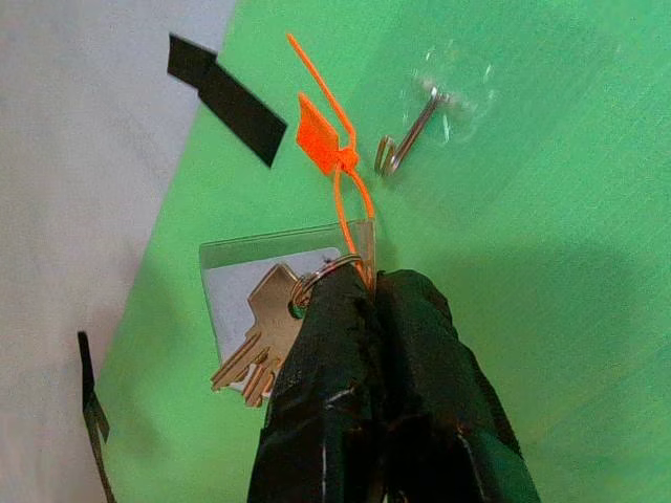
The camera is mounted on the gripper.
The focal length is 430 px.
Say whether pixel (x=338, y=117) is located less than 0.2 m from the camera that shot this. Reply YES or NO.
YES.
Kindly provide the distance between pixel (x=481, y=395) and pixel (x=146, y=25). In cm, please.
Roughly 21.4 cm.
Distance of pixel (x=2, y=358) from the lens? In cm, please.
That's 37.5 cm.
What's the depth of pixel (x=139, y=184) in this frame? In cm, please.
Looks like 21.1 cm.
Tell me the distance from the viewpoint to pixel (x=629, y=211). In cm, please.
Roughly 9.0 cm.
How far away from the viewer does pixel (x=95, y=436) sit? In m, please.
That's 0.265 m.
